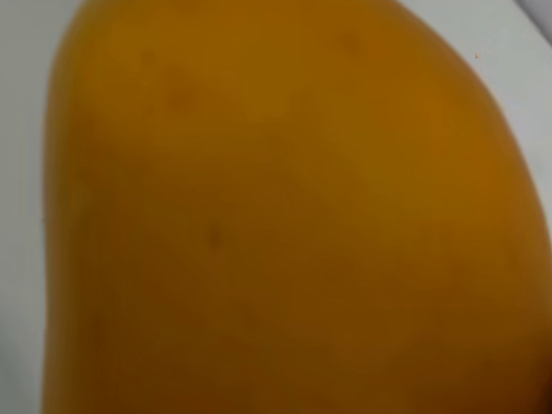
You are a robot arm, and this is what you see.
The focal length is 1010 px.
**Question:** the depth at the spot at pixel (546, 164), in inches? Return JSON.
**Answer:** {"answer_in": 13.4}

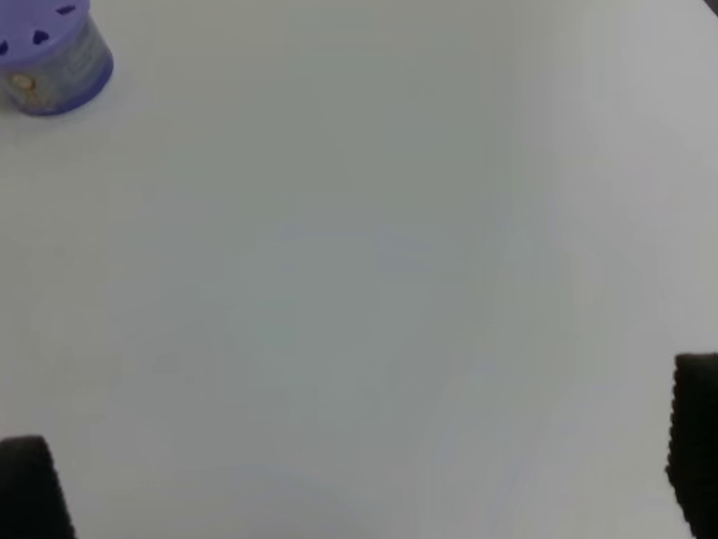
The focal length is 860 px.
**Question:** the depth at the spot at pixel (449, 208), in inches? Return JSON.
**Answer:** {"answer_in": 18.1}

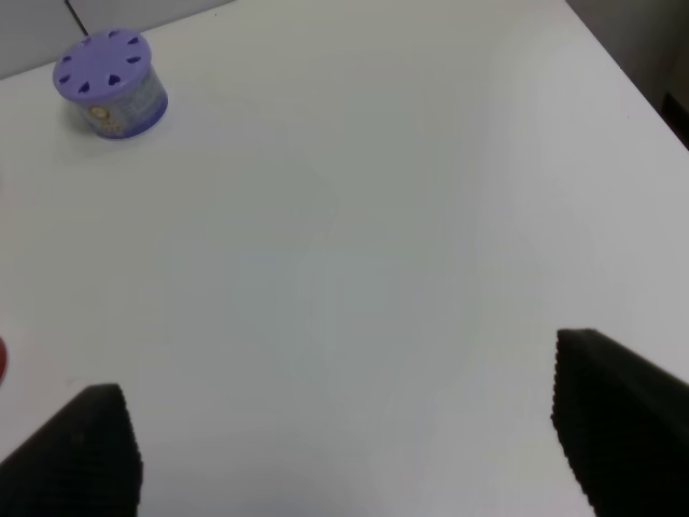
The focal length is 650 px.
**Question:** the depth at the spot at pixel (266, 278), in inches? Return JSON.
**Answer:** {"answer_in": 17.4}

